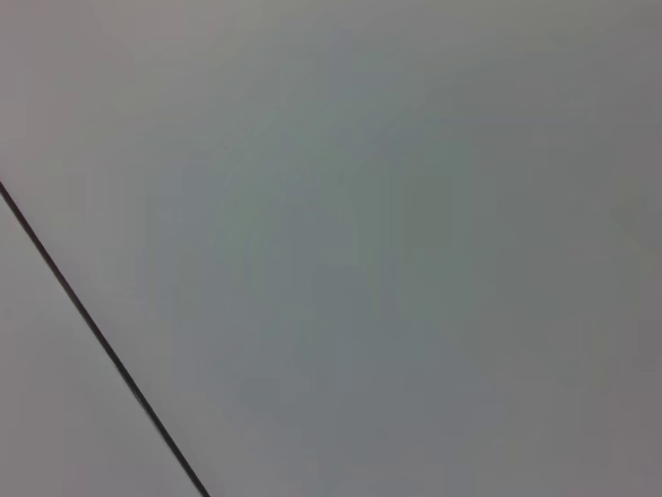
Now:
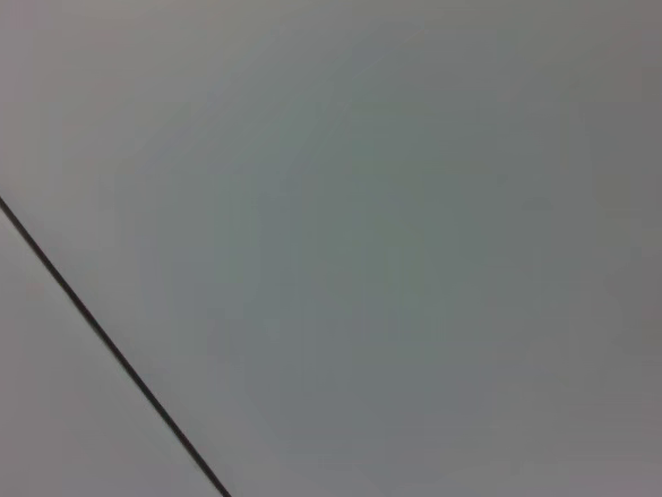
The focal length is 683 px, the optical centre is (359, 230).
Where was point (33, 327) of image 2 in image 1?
[80, 393]
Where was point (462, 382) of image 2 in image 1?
[490, 466]
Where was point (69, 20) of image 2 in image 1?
[129, 102]
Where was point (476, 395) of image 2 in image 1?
[504, 480]
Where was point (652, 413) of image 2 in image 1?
out of view
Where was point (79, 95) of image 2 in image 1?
[135, 173]
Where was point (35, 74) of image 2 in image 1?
[95, 151]
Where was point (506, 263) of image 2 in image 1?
[536, 347]
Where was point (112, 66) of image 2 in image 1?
[167, 146]
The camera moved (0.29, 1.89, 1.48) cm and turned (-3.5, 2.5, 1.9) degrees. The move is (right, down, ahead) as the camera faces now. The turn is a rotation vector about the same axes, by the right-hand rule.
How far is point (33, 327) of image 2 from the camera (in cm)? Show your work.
Match in image 1: (80, 393)
Lens distortion: small
With the camera's turn undone = (80, 393) rotated by (3.5, -2.5, -1.9) degrees = (53, 362)
Shift in y = 362 - 327 = 35 px
Pixels from centre = 362 - 230 = 132 px
Depth = (focal length · move down - pixels from centre · move ahead) / shift = (683 · 1.89 - 132 · 1.48) / 35 = (1290.87 - 195.36) / 35 = 1095.51 / 35 = 31.3 cm
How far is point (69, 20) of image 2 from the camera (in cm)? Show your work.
Match in image 1: (129, 102)
Lens distortion: small
With the camera's turn undone = (129, 102) rotated by (3.5, -2.5, -1.9) degrees = (87, 64)
Shift in y = 64 - 20 = 44 px
Pixels from centre = 64 - 230 = -166 px
Depth = (focal length · move down - pixels from centre · move ahead) / shift = (683 · 1.89 - (-166) · 1.48) / 44 = (1290.87 - (-245.68)) / 44 = 1536.55 / 44 = 34.9 cm
